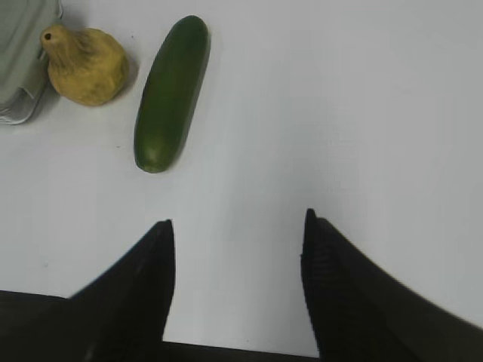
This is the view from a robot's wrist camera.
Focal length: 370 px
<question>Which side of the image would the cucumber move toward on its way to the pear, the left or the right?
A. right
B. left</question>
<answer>B</answer>
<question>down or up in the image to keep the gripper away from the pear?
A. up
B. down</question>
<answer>B</answer>
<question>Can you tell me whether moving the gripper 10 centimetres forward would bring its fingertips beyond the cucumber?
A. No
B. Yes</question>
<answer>A</answer>
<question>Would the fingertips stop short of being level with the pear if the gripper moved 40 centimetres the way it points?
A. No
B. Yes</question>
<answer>A</answer>
